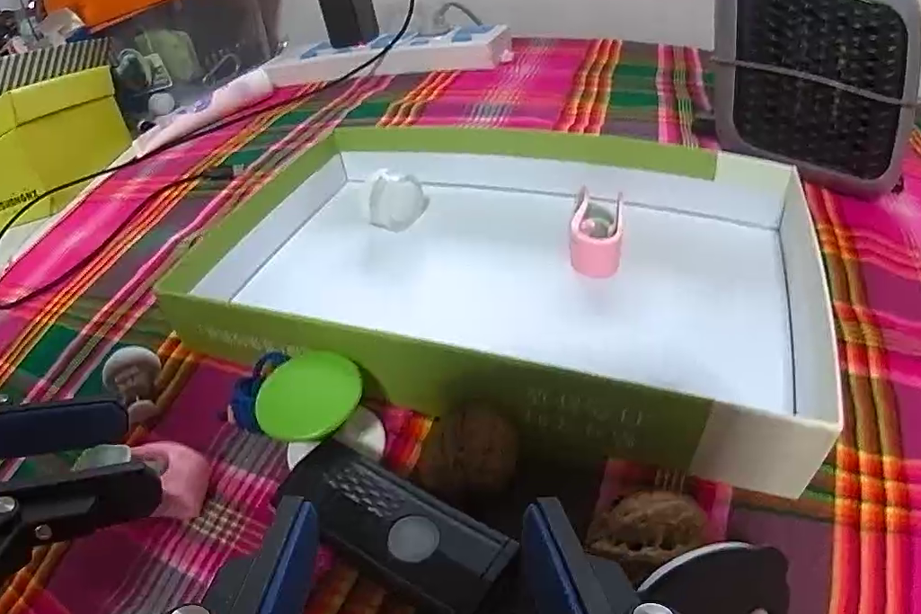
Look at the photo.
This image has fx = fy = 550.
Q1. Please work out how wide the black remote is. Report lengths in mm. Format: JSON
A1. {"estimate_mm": 25}

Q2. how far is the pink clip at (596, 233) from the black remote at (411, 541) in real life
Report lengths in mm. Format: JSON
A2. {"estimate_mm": 153}

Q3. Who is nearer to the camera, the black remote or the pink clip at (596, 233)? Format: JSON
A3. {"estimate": "black remote"}

